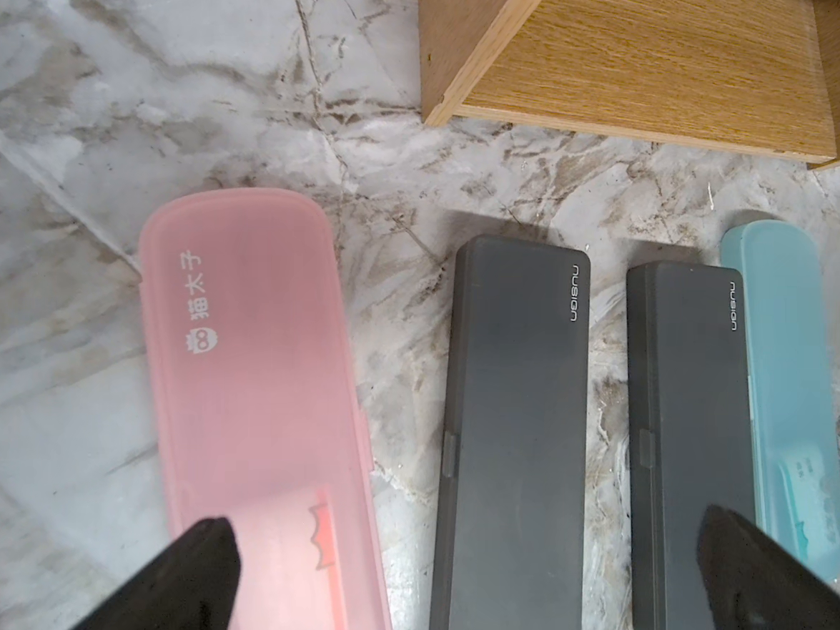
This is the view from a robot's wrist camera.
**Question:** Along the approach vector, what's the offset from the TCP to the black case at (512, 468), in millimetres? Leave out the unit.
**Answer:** 96

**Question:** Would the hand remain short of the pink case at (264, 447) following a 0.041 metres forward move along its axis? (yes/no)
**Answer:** yes

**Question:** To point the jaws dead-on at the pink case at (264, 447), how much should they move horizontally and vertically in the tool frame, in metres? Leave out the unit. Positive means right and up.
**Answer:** [-0.081, -0.059]

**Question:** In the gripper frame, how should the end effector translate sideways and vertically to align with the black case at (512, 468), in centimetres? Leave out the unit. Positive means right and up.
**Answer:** [2.0, -9.0]

